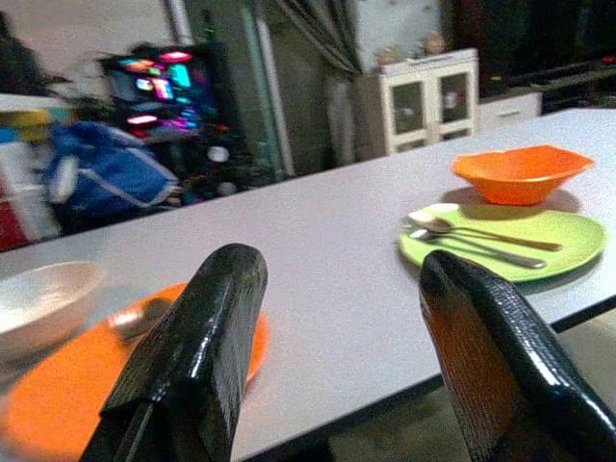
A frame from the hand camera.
**Between pixel <5, 221> and pixel <53, 286>, what's the distance? (Unit: metres)**
0.51 meters

**How far from the camera would you say pixel <15, 371> is? (Unit: metres)**
0.38 meters

**Along the viewing direction, how far away is pixel <11, 130>? (Unit: metres)**
0.90 meters

**depth check: pixel <28, 171> beyond pixel <356, 406>?**
yes

